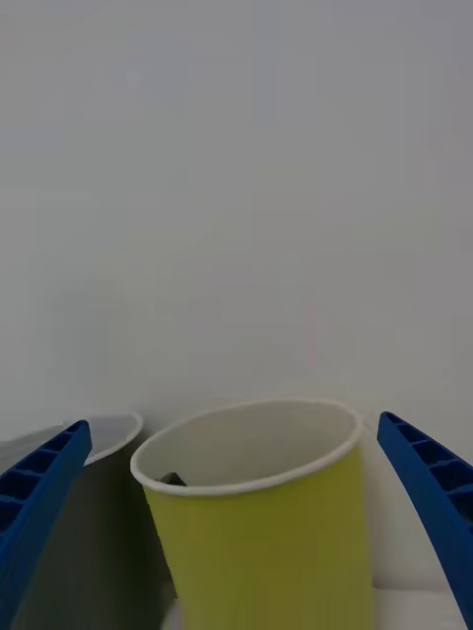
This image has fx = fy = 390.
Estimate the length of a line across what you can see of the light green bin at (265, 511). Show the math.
True size ≈ 17.7 cm
Opposite edges: (154, 525), (364, 512)
Size in the image = √((364 − 154)² + (525 − 512)²) = 210 px
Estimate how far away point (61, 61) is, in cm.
46.6
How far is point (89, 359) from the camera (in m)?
0.516
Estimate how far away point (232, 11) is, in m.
0.396
